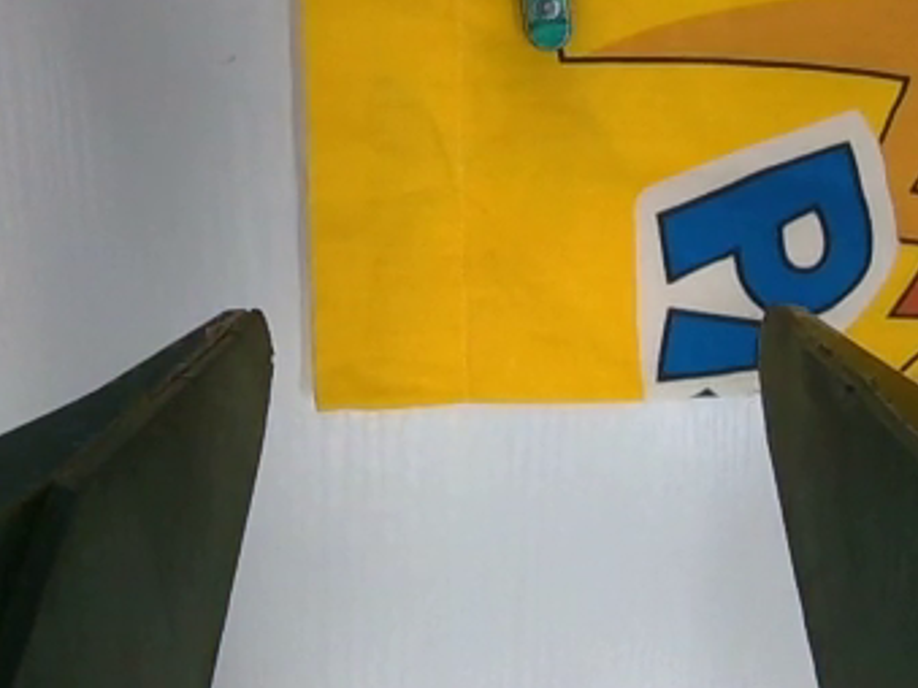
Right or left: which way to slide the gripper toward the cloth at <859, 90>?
right
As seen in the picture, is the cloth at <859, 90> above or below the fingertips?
above
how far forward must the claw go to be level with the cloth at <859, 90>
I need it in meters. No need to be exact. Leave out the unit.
0.14
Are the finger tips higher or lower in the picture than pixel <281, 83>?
lower
